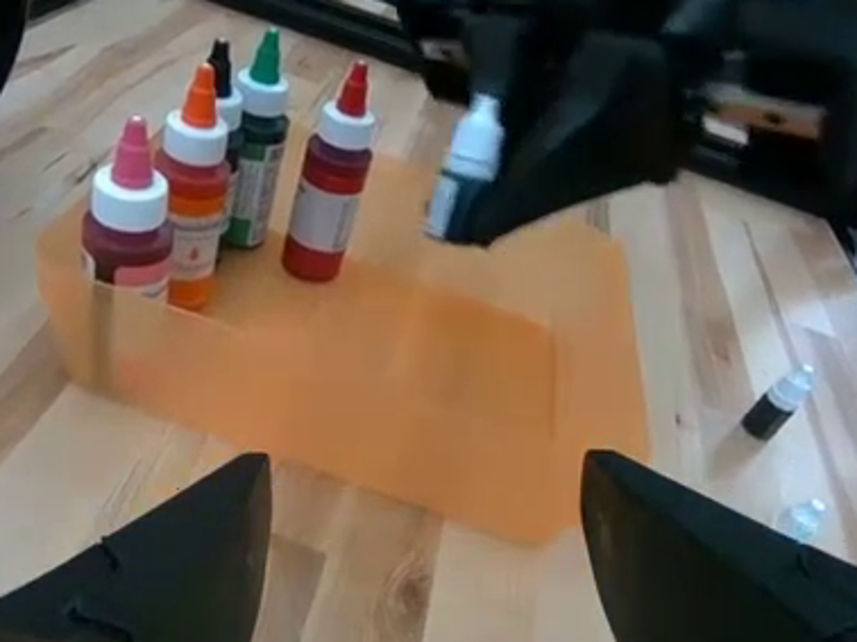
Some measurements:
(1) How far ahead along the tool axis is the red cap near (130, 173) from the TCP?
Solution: The approach-axis offset between the TCP and the red cap near (130, 173) is 17.4 centimetres.
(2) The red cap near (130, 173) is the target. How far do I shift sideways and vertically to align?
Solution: The horizontal and vertical correction to target the red cap near (130, 173) is 9.5 centimetres to the left and 2.9 centimetres up.
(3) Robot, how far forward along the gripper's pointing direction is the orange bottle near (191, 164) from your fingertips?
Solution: The axial distance from the jaws to the orange bottle near (191, 164) is 23.0 centimetres.
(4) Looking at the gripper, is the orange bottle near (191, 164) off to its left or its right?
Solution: With the gripper as reference, the orange bottle near (191, 164) sits to the left.
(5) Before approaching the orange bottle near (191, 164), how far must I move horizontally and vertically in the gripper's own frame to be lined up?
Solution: In the gripper frame, pointing the fingers straight at the orange bottle near (191, 164) calls for a shift of 8.6 centimetres to the left and 2.7 centimetres up.
